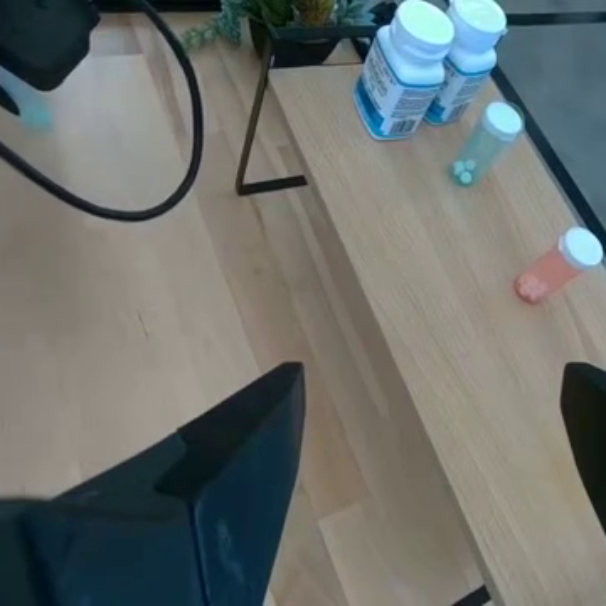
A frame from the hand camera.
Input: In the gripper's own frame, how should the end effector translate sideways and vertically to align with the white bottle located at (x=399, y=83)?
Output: right 0.6cm, then up 6.1cm
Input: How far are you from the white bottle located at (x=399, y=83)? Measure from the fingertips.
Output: 28.4cm
